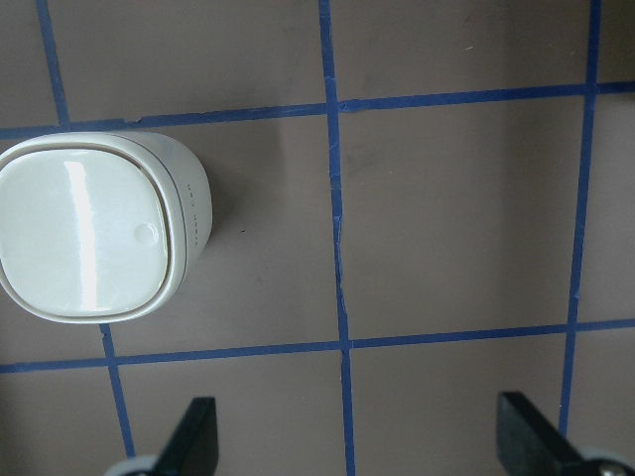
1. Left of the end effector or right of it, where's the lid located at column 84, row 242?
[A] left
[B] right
[A] left
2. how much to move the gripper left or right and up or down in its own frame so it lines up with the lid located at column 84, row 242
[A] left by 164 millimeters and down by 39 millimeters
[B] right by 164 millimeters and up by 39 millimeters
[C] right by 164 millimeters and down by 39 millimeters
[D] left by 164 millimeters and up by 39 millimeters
[D] left by 164 millimeters and up by 39 millimeters
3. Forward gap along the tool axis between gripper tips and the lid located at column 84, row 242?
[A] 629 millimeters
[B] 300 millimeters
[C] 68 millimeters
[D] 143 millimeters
[D] 143 millimeters
